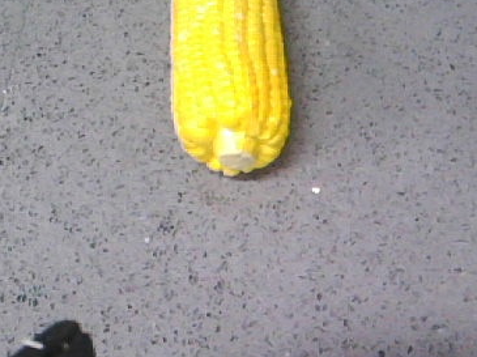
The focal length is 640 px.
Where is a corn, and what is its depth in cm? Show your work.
Location: (228, 33)
Opposite edges: (170, 32), (284, 32)
Apparent size = 284 - 170 = 114 px
Real size ≈ 5.0 cm
Distance = focal length · real size / apparent size = 640 · 5.0 / 114 = 28.1 cm
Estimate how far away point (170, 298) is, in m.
0.264
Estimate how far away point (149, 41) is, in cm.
32.4
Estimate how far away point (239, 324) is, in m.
0.260
